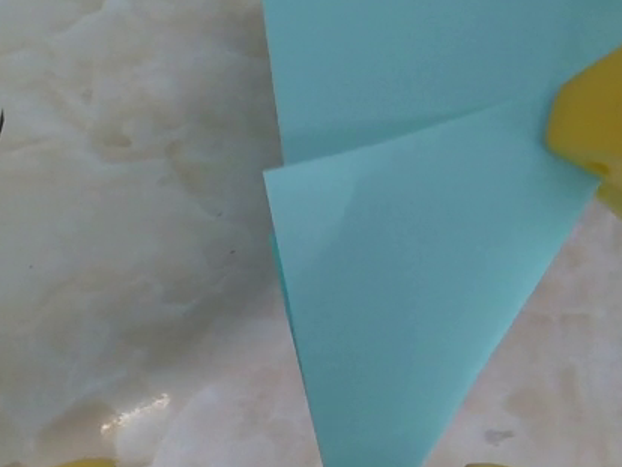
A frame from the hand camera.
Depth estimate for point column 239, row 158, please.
The camera is 0.228 m from point column 239, row 158.
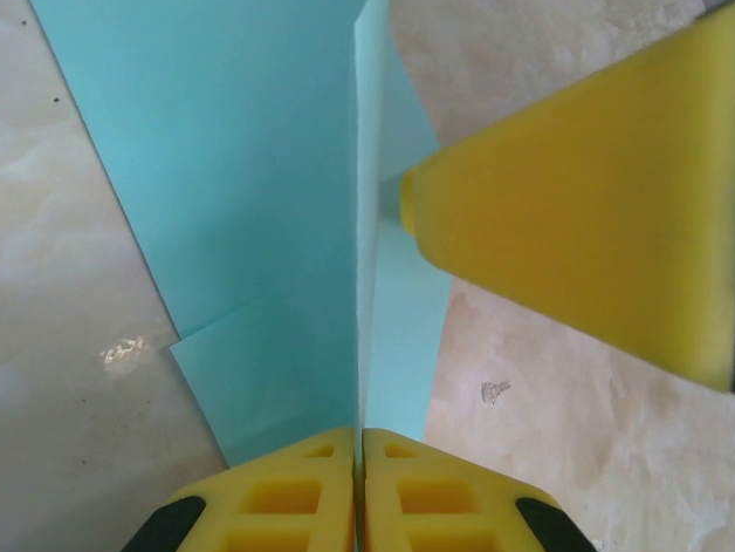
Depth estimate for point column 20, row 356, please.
The camera is 0.072 m from point column 20, row 356.
